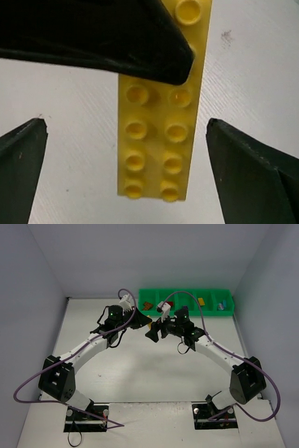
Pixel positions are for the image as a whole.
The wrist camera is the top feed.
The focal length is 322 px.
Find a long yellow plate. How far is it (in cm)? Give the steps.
Pixel: (164, 122)
Edge pixels: (117, 84), (199, 95)
Size in pixels = √((199 − 117)² + (95 − 84)²) = 83 px
Physical size ≈ 3.1 cm
Distance = focal length × physical size / size in pixels = 322 × 3.1 / 83 = 12.0 cm
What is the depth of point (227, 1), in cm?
38.3
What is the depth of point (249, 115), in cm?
33.2
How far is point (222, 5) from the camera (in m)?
0.382
